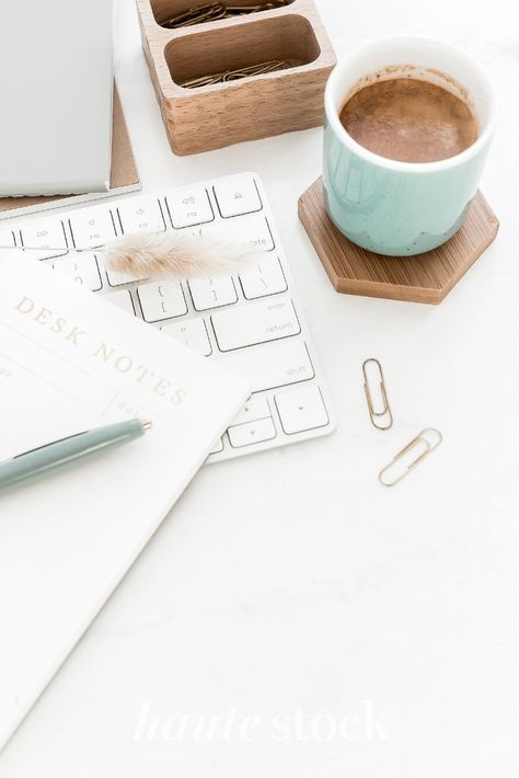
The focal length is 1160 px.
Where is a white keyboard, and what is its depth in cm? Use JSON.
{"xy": [207, 305], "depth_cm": 43.8}
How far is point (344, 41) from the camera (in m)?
0.49
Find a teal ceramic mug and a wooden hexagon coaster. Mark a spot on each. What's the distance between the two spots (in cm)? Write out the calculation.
Teal ceramic mug: at (391, 183), depth ~ 39.2 cm
Wooden hexagon coaster: at (389, 269), depth ~ 43.8 cm
Gap in the image plane ~ 2.5 cm
Depth gap = 43.8 - 39.2 = 4.6 cm
Total distance = sqrt(gap in the image plane**2 + depth gap**2) = sqrt(2.5**2 + 4.6**2) = 5.2 cm
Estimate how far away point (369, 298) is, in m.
0.45
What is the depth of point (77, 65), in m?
0.47
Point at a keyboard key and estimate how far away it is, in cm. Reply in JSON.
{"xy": [272, 365], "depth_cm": 42.9}
